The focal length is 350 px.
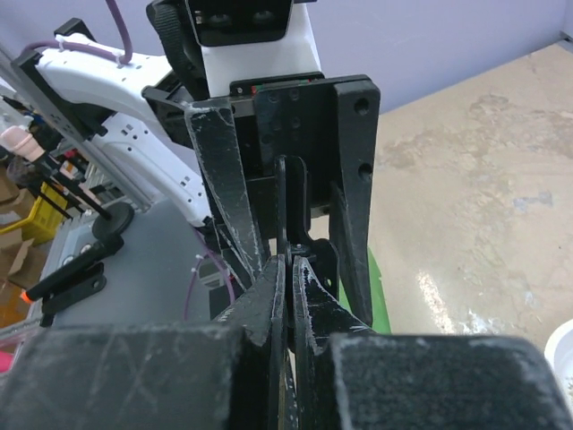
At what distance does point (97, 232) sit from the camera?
2.771ft

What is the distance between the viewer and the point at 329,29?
0.67 metres

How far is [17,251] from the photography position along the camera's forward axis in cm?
225.2

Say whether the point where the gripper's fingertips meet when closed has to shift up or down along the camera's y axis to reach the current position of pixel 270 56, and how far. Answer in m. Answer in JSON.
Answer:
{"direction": "up", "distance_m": 0.098}

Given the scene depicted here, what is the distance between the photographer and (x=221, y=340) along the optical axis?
36 mm

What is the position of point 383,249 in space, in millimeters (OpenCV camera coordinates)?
(150, 48, 588)

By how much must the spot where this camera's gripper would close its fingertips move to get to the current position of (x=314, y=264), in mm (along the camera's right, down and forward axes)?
(11, 2, 6)

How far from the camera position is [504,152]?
0.62 metres

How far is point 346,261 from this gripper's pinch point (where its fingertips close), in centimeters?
4.0

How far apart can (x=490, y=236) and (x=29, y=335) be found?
0.92 metres

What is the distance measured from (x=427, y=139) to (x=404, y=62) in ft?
0.61

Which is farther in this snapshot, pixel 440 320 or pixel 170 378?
pixel 440 320

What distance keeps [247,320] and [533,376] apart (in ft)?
0.20

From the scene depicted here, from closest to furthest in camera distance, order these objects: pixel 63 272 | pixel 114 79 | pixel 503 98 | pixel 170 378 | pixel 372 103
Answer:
pixel 170 378 < pixel 372 103 < pixel 114 79 < pixel 503 98 < pixel 63 272

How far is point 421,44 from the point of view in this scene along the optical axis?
730mm

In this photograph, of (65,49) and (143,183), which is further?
(143,183)

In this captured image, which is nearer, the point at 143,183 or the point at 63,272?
the point at 63,272

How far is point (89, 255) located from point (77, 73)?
532 mm

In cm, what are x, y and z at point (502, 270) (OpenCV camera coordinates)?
(30.0, 7.2, 50.0)

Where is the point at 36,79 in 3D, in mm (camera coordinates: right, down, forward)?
(-285, -156, 385)

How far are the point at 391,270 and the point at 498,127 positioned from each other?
35.8 centimetres

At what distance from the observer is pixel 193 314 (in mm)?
633

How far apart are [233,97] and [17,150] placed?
2.500 ft

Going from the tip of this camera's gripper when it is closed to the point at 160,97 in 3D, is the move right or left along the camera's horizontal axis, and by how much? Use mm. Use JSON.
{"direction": "left", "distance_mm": 112}

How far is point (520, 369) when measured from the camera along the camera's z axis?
0.03 metres

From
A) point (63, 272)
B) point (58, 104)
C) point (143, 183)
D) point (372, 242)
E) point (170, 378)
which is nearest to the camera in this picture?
point (170, 378)

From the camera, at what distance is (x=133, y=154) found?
0.48 meters
